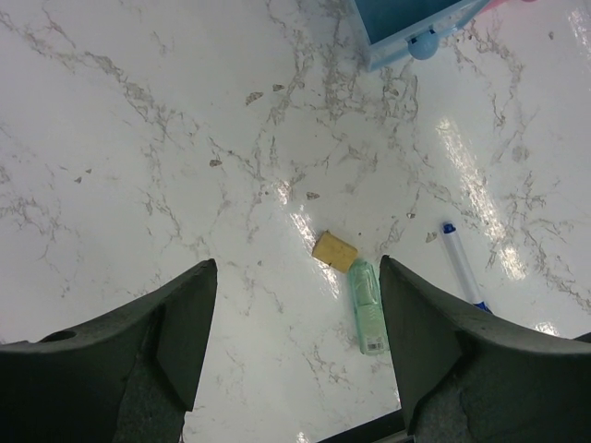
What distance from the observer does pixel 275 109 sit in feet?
0.950

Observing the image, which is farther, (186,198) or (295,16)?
(186,198)

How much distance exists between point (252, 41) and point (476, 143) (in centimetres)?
19.2

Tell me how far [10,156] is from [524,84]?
1.411 ft

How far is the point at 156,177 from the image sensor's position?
310mm

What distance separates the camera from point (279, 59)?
281mm

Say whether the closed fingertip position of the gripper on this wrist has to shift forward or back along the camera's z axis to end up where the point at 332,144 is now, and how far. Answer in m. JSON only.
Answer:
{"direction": "forward", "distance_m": 0.142}

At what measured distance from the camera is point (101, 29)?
11.32 inches

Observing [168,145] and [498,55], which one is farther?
[168,145]

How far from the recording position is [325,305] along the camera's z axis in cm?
32.2

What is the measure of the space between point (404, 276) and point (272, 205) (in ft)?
0.652

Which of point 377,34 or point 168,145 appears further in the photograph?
point 168,145

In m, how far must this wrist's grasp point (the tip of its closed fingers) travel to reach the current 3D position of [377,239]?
0.169

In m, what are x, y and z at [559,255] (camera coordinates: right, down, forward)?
(0.212, 0.026, 0.294)

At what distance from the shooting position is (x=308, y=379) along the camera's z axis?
1.114 feet

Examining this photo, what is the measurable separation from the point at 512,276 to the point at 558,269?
0.037 meters

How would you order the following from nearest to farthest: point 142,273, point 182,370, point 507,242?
point 182,370 < point 507,242 < point 142,273

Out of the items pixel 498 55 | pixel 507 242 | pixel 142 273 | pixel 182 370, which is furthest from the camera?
pixel 142 273

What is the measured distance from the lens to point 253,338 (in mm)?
335

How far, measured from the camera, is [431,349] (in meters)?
0.089

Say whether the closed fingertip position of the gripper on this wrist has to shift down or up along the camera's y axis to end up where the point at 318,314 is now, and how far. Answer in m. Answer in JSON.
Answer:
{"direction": "down", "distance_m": 0.063}

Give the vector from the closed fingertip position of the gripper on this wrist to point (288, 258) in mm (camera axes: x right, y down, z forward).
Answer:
(-9, 13, 166)

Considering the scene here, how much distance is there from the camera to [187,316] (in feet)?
0.366

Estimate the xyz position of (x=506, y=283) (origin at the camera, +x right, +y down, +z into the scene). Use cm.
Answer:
(17.4, 5.1, 30.3)

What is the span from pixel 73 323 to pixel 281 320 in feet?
0.671

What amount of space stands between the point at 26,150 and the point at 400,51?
0.324 metres

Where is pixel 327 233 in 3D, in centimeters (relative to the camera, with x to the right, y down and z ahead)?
(2.2, 0.8, 30.0)
